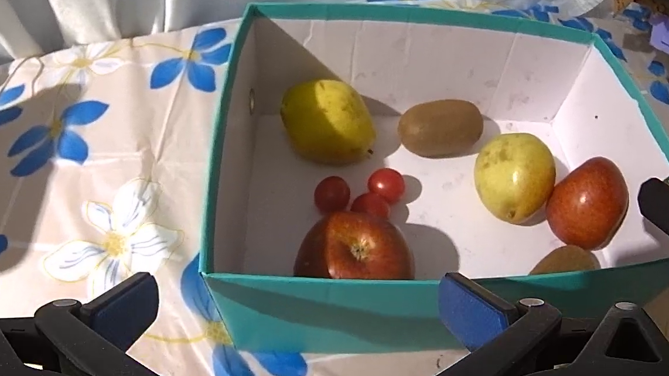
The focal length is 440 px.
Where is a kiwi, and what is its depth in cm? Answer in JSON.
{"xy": [436, 128], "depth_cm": 32.1}
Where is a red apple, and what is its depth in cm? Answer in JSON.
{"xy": [348, 244], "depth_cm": 23.3}
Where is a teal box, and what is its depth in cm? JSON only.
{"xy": [553, 83], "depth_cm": 33.5}
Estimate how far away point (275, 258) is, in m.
0.287
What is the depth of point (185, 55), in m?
0.433
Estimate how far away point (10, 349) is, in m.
0.065
